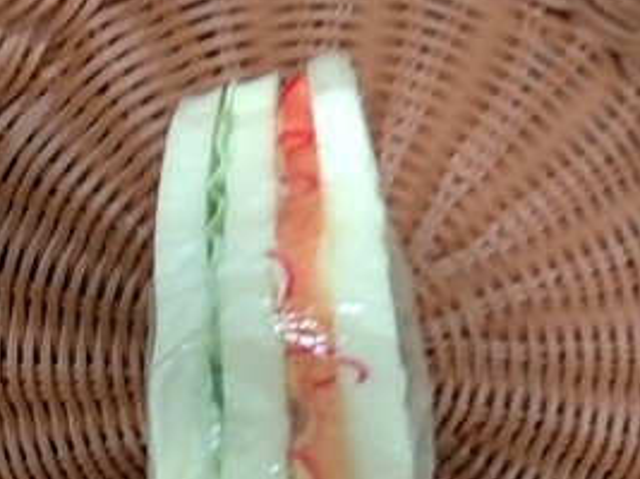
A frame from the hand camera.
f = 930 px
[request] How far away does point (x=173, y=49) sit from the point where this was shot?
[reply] 25.1 centimeters
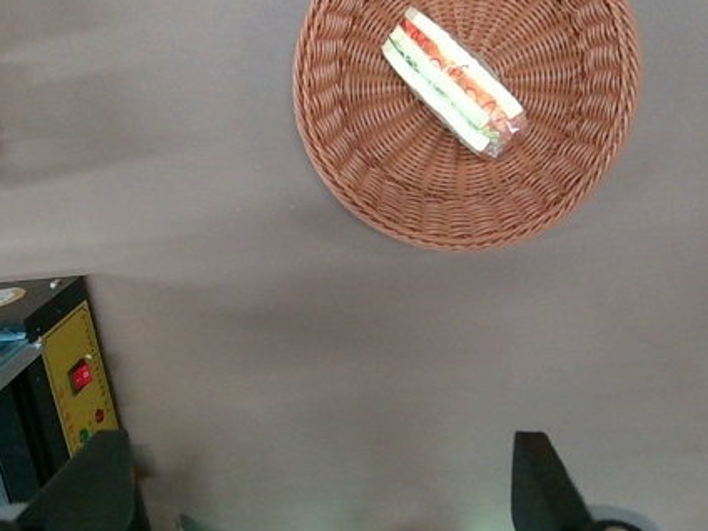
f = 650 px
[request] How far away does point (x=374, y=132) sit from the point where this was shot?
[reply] 60.0 centimeters
